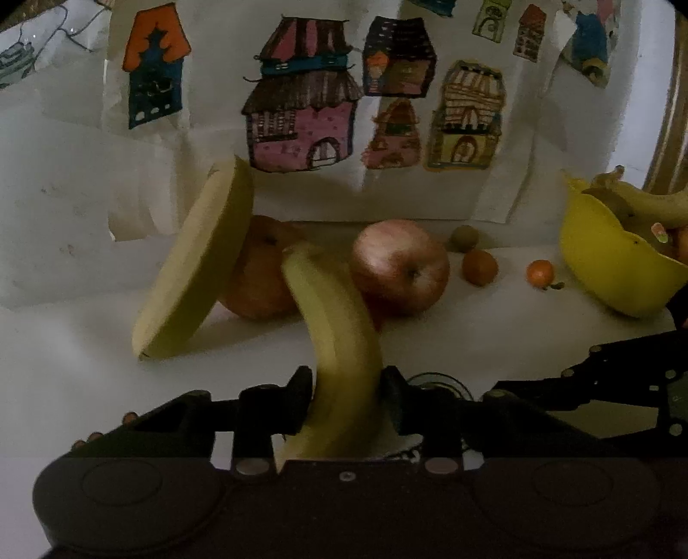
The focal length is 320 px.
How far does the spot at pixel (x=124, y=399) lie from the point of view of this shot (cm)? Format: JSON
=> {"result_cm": 14.3}
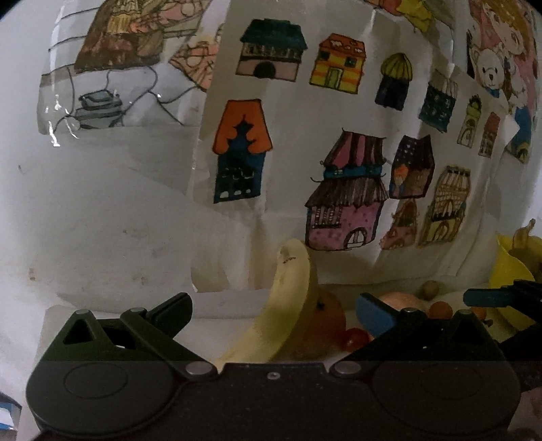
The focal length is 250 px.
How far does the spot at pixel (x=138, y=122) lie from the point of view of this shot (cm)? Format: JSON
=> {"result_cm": 15.4}
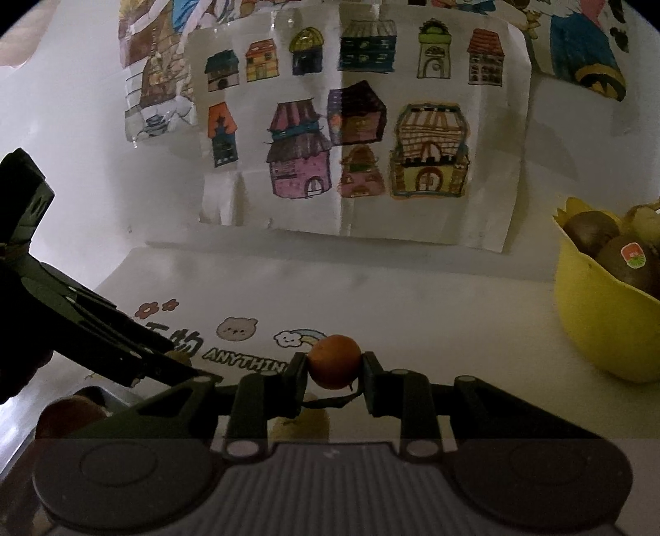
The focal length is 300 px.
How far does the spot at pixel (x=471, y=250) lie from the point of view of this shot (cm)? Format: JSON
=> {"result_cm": 31.5}
